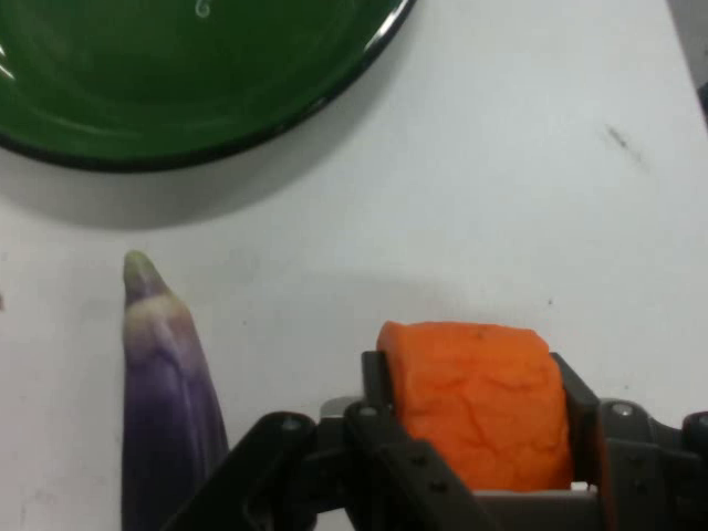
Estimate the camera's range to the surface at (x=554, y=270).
Somewhere near 0.249m.
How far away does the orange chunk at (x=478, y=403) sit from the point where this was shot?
Roughly 0.148m from the viewpoint.
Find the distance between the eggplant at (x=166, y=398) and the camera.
Looks like 0.233m.
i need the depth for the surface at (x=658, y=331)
Depth: 0.243m.
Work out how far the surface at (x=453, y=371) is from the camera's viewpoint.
About 0.155m.
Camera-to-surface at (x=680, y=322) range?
Looks like 0.243m.
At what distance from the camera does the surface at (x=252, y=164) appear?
The depth is 0.265m.
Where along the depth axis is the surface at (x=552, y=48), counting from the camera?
Depth: 0.269m.
